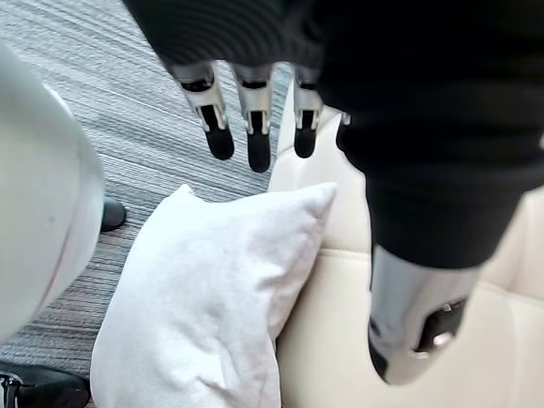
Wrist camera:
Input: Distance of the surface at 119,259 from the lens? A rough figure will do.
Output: 556 mm
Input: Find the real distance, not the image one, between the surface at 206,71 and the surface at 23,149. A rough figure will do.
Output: 111 mm
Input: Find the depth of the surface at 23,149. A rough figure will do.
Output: 154 mm
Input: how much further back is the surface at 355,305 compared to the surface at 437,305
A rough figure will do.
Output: 232 mm
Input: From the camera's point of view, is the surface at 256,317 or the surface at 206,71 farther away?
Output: the surface at 256,317
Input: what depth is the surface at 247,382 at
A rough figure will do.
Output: 270 mm
